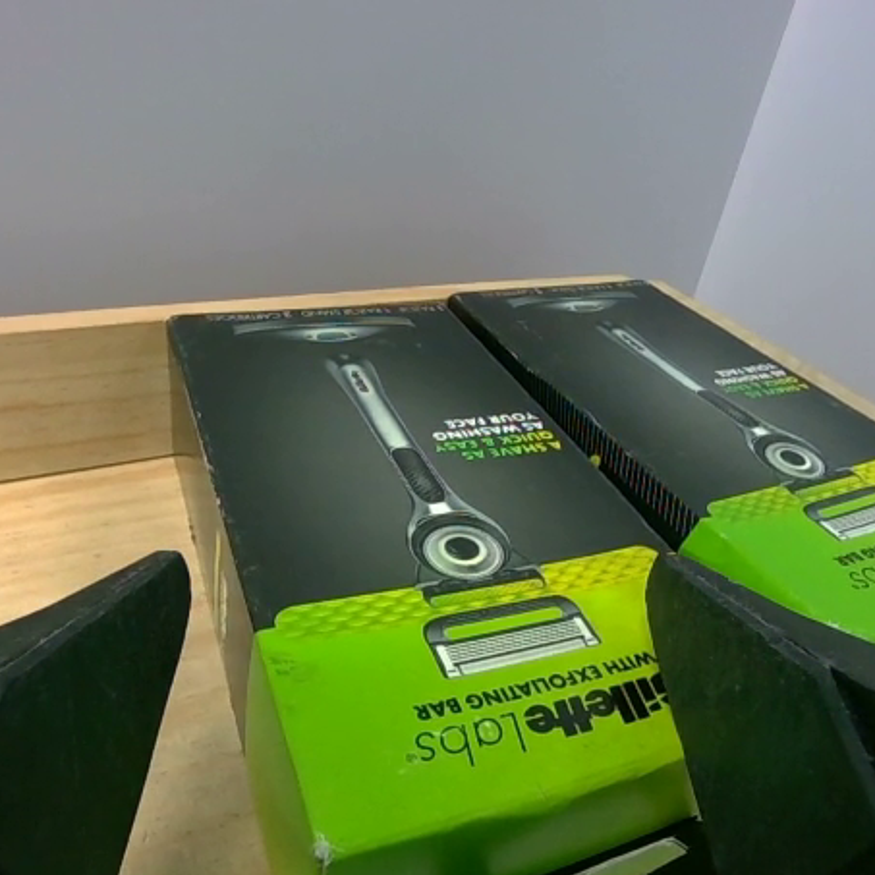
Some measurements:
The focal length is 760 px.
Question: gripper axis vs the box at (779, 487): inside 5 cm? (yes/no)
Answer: no

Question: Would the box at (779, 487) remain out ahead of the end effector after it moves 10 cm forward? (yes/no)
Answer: no

